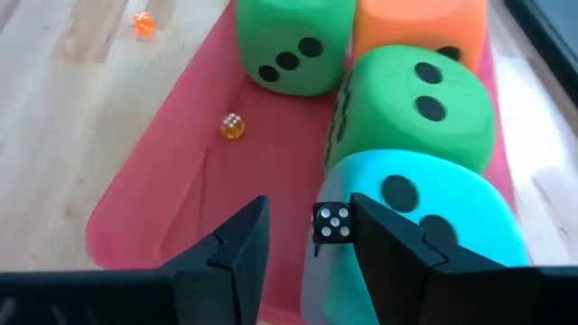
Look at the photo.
Which way and how far, horizontally and vertically, to line the fingers up with the tiny black die at (333, 222)? Answer in a sentence. It needs 0.6 cm to the right and 0.2 cm down.
distance camera the tiny black die at (333, 222)
Tell me briefly. Roughly 10.5 cm from the viewpoint.
